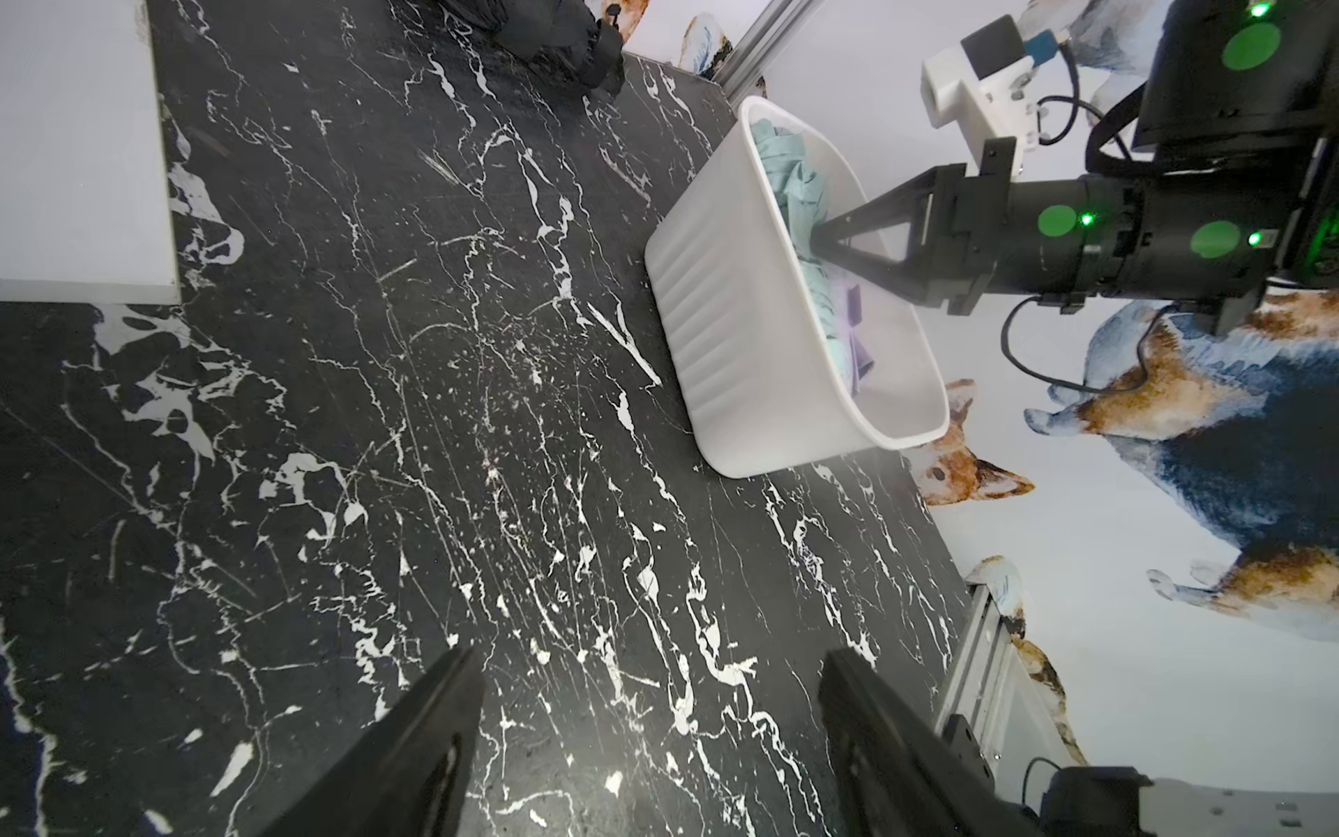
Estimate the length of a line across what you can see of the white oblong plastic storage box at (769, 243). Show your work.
Physical size ~ 20.8 cm
Endpoints: (735, 125), (832, 455)
Apparent size = sqrt((832 - 735)**2 + (455 - 125)**2) = 344 px
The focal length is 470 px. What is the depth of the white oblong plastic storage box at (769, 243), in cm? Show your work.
Depth = focal length * physical size / apparent size = 470 * 20.8 / 344 = 28.4 cm
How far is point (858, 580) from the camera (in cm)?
43.8
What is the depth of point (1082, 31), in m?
0.432
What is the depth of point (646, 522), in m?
0.314
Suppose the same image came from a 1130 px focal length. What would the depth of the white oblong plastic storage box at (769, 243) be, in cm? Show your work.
Depth = focal length * physical size / apparent size = 1130 * 20.8 / 344 = 68.3 cm
